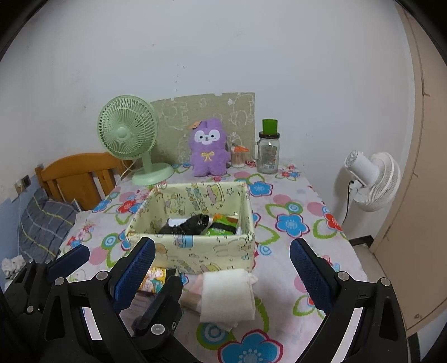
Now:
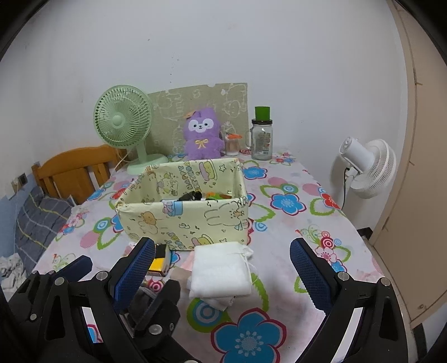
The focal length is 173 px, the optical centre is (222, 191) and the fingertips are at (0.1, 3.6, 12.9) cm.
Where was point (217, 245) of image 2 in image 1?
[225, 271]
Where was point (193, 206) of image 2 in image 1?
[203, 241]
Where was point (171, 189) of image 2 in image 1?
[179, 209]
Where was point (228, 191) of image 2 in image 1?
[235, 213]
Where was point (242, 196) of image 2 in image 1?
[250, 232]
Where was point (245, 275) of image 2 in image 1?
[249, 299]
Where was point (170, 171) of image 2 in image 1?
[178, 192]
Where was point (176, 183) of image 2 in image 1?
[184, 204]
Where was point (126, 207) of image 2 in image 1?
[137, 237]
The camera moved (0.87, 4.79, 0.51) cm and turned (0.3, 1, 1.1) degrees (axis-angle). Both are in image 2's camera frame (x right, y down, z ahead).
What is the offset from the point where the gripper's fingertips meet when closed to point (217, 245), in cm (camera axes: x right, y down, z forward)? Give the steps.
Same point in image 1: (225, 271)
Lens distortion: too large to triangulate
Depth by eye ≈ 23.5 cm
Right of the camera ≈ -0.6 cm
Down from the camera ≈ 7.6 cm
Offset = (right, down, depth) - fingertips = (-0.6, 7.6, 23.5) - (0.1, 3.6, 12.9) = (-0.7, 4.0, 10.6) cm
Would closing now pinch that exact spot? no
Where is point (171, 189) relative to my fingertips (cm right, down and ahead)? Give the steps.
Same point in image 1: (179, 209)
Lens distortion: small
Corrected for the turn = (179, 209) rotated by (-0.3, -1, -1.1) degrees = (176, 211)
Parallax in y = 211 - 189 = 22 px
Pixels from centre = 211 - 191 = 20 px
Depth = (focal length × move down - pixels from centre × move ahead) / parallax = (173 × 4.79 - 20 × 0.51) / 22 = (828.67 - 10.2) / 22 = 818.47 / 22 = 37.2 cm
Right of the camera ≈ -11.1 cm
Down from the camera ≈ -0.5 cm
Offset = (right, down, depth) - fingertips = (-11.1, -0.5, 37.2) - (0.1, 3.6, 12.9) = (-11.2, -4.1, 24.3) cm
Would closing now pinch that exact spot? no
